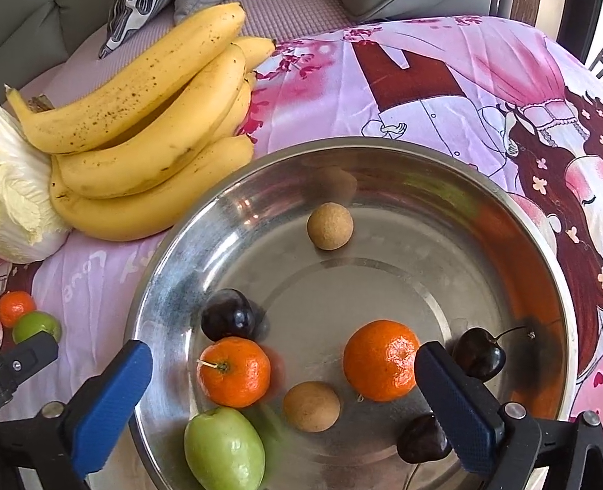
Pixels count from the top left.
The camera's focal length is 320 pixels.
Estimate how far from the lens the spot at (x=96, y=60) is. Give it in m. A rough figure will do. 0.41m.
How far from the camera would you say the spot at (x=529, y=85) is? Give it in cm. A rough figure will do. 21cm.
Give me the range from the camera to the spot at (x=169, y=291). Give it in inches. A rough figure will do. 7in.
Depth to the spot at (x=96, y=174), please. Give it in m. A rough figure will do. 0.18m.
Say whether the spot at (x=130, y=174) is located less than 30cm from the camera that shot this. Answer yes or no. Yes.
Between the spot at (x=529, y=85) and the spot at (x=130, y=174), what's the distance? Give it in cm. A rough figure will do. 34cm.
